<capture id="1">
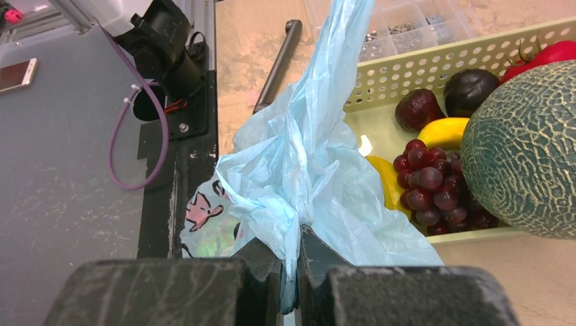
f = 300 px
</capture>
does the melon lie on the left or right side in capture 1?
right

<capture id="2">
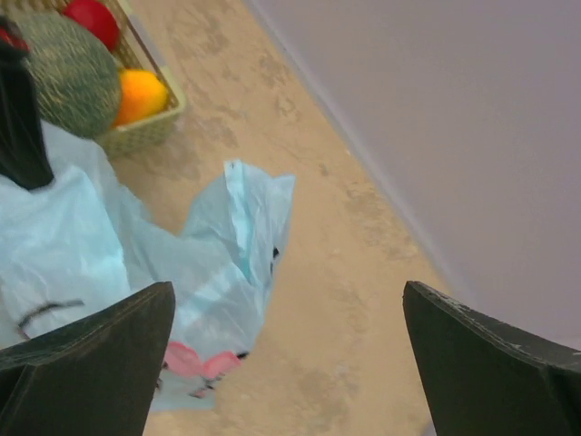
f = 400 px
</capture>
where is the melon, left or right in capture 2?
left

